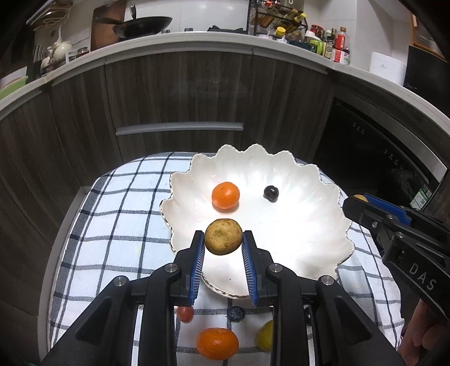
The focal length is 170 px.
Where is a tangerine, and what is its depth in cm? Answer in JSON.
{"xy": [225, 196], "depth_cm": 26.7}
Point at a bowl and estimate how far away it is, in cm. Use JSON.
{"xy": [332, 248], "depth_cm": 20.4}
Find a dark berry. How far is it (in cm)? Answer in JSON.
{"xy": [270, 193], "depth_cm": 29.7}
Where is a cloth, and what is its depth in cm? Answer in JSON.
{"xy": [118, 225], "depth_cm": 24.6}
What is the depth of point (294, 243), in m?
0.246
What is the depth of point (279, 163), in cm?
32.3
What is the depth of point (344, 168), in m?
0.592
